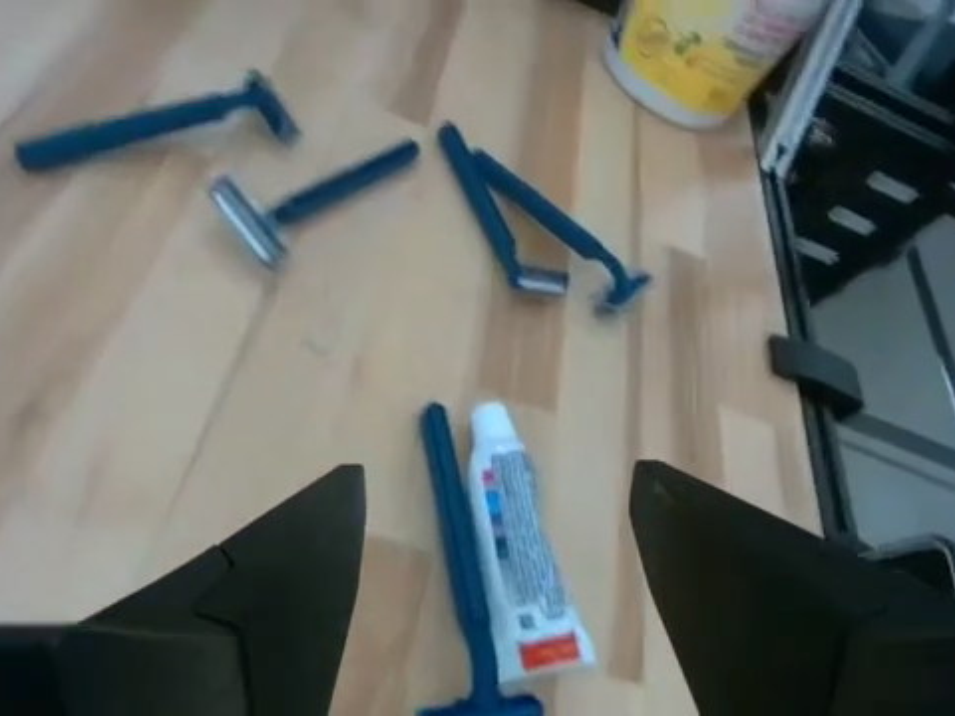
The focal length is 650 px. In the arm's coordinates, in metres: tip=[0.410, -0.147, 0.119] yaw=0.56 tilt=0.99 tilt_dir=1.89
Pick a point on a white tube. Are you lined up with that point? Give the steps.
White tube: pixel (544, 645)
Going straight down, the gripper lands at: (342, 635)
Offset right in the picture ≈ 0.069 m
Offset up in the picture ≈ -0.001 m
Picture right, in the arm's axes = (cos(yaw), sin(yaw)) = (cos(0.56), sin(0.56)) = (0.847, 0.531)
Picture up, in the arm's axes = (-sin(yaw), cos(yaw)) = (-0.531, 0.847)
Move = offset right × picture right + offset up × picture up = 0.069 × (0.847, 0.531) + (-0.001) × (-0.531, 0.847) = (0.059, 0.036) m
New position = tip + move = (0.410, -0.147) + (0.059, 0.036) = (0.469, -0.111) m
Length of the move = √(0.059² + 0.036²) = 0.069 m
Lined up (within 0.02 m)? 0.069 ≥ 0.02, so no
